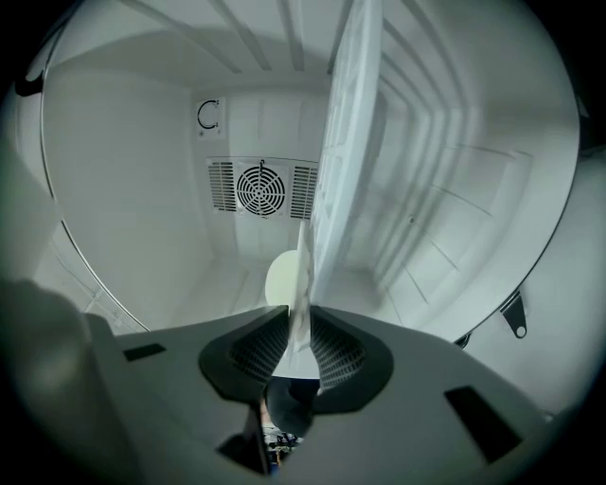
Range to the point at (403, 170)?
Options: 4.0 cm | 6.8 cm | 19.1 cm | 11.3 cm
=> 19.1 cm
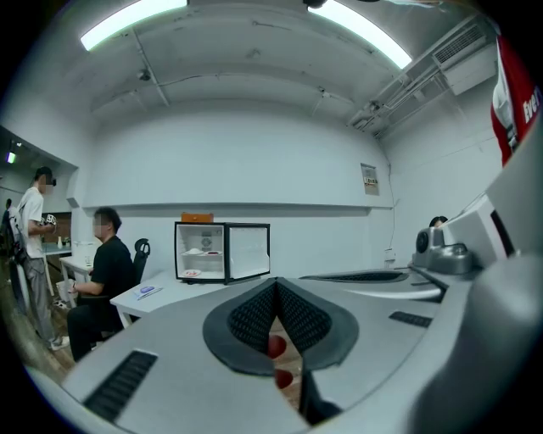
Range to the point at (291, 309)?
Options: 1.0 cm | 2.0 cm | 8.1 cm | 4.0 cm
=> 8.1 cm
